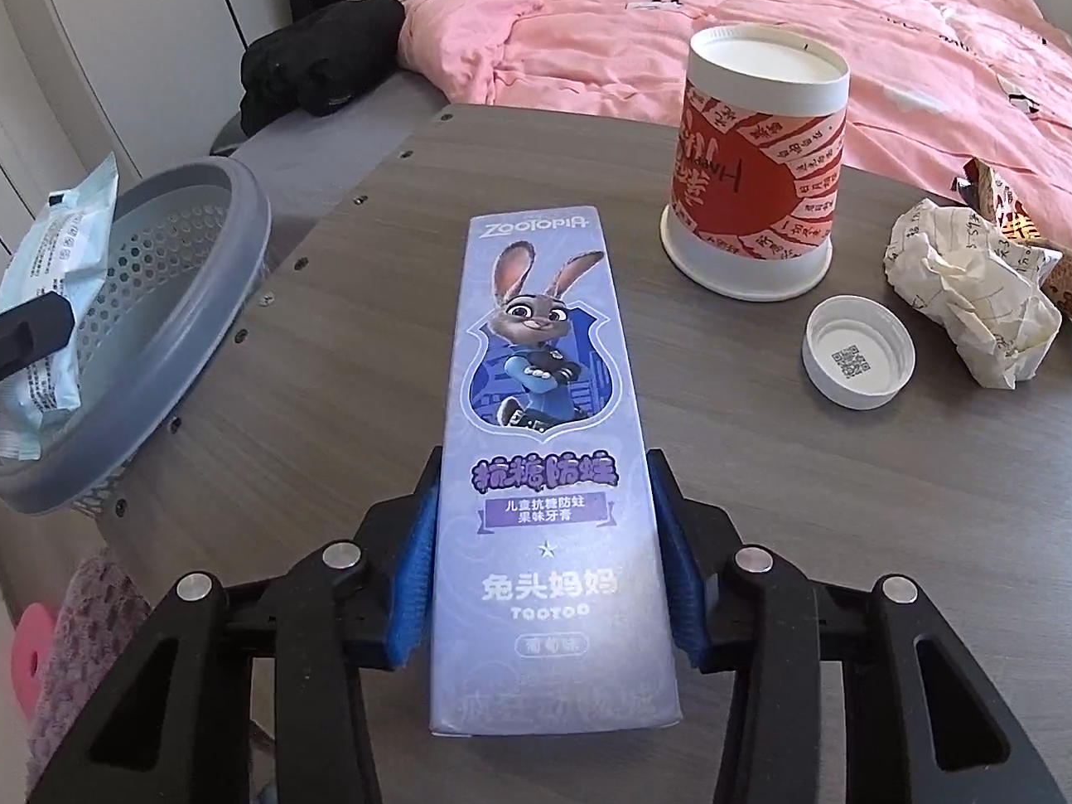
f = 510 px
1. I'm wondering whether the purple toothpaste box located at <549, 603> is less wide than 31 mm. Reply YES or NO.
NO
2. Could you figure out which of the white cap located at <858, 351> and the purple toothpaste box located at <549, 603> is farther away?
The white cap sits farther back.
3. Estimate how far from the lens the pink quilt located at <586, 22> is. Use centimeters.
I'd say 60.7 cm.
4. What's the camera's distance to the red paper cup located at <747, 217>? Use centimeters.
The depth is 15.0 cm.
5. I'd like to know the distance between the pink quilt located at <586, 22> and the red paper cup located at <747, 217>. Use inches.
23.7 in
